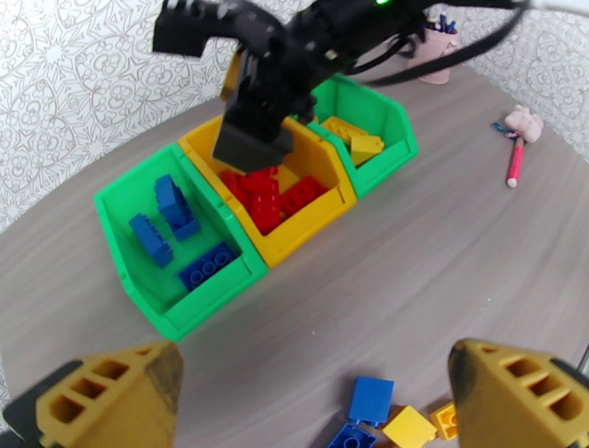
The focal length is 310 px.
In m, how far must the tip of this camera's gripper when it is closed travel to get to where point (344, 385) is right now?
0.192

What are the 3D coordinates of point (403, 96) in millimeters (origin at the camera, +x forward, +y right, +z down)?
(507, 172, -211)

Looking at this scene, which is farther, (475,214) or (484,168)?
(484,168)

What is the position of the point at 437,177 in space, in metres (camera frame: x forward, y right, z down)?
(0.390, 0.177, -0.051)

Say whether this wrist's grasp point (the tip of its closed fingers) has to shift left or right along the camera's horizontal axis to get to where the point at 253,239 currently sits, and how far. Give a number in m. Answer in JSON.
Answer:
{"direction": "left", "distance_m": 0.051}

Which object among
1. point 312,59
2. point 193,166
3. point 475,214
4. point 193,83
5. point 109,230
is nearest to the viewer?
point 312,59

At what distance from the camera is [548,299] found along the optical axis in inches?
10.81

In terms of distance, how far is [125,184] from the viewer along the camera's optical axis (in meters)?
0.301

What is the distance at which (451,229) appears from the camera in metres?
0.341

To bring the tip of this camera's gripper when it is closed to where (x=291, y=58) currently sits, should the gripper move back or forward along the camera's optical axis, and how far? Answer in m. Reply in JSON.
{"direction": "forward", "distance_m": 0.106}

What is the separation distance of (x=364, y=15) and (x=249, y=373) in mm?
304

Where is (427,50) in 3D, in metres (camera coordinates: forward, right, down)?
(0.489, 0.228, -0.312)

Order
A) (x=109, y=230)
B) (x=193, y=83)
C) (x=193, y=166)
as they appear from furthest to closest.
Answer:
(x=193, y=83)
(x=193, y=166)
(x=109, y=230)

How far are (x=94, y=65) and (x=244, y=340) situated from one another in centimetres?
46.6

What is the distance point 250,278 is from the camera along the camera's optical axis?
0.276m

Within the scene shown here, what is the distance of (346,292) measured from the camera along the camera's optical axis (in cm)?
30.2

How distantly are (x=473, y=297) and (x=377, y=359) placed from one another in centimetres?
12.7

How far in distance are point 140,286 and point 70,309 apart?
16.5cm

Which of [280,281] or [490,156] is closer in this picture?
[280,281]

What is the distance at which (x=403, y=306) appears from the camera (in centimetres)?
29.0

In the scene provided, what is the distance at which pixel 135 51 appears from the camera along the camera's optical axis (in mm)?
388

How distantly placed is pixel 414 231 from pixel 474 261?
83 millimetres

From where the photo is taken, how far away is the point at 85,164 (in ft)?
1.497

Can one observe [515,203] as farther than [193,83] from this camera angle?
No

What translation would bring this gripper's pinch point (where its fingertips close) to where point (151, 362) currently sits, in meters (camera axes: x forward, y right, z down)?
(-0.018, -0.048, -0.005)

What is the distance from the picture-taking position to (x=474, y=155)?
416 mm

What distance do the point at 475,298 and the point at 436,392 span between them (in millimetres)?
113
